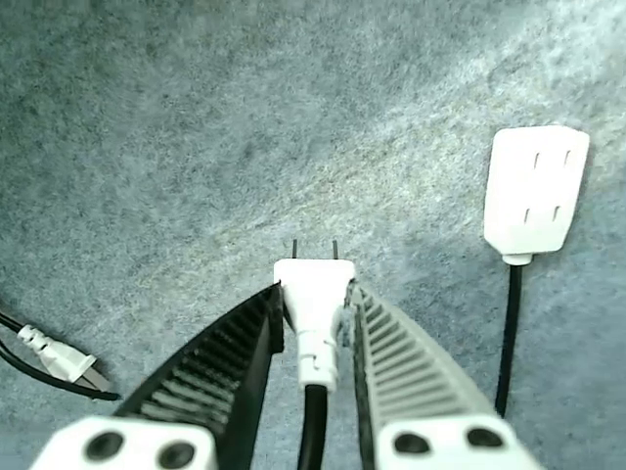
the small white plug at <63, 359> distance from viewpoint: 22.8 centimeters.
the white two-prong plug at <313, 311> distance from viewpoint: 12.6 centimeters.
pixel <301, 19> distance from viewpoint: 18.1 centimeters.
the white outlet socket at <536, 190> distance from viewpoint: 17.2 centimeters.
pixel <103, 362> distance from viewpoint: 23.9 centimeters.
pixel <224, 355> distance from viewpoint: 9.8 centimeters.
